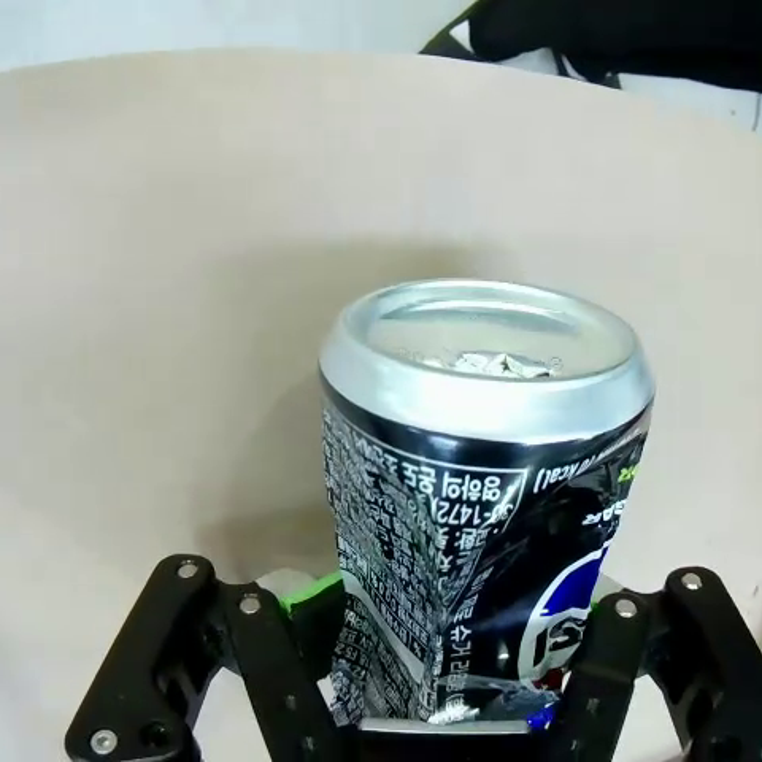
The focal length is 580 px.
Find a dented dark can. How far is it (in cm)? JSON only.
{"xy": [486, 411], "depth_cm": 7.8}
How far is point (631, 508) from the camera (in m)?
0.161
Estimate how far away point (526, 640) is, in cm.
9.6
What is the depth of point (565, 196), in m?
0.123
